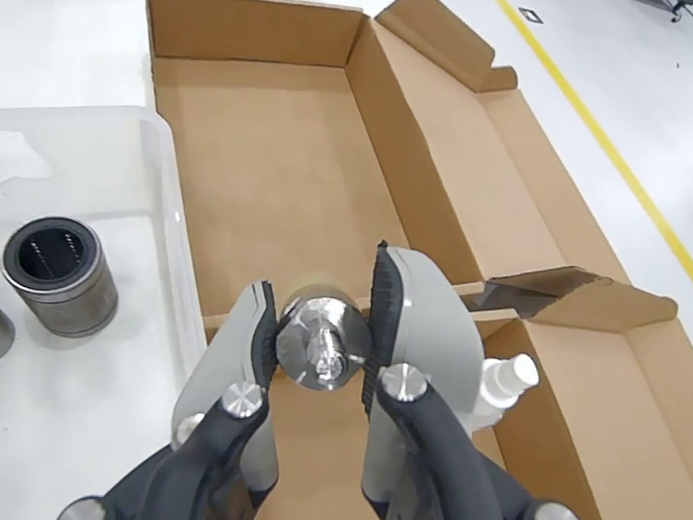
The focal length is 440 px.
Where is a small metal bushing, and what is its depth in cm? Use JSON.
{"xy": [53, 260], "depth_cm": 27.5}
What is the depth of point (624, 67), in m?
2.296
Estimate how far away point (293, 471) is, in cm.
29.3
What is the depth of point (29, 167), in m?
0.282
